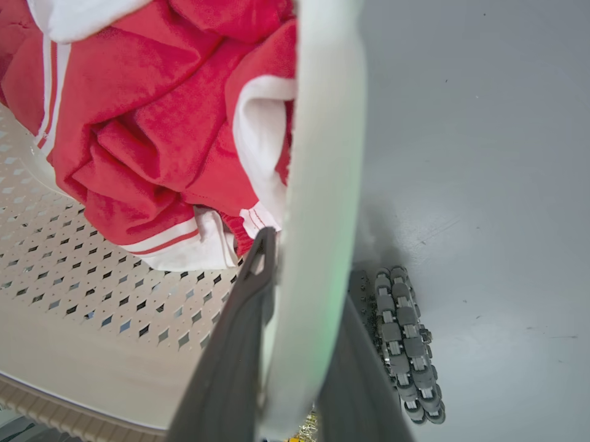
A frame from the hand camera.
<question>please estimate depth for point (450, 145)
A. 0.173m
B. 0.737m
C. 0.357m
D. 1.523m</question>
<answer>C</answer>
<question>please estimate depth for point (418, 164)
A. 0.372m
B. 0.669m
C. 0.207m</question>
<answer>A</answer>
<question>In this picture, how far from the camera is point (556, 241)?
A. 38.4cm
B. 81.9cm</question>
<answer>A</answer>
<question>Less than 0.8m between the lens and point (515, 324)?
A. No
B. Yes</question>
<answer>B</answer>
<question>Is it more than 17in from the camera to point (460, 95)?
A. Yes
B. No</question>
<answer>B</answer>
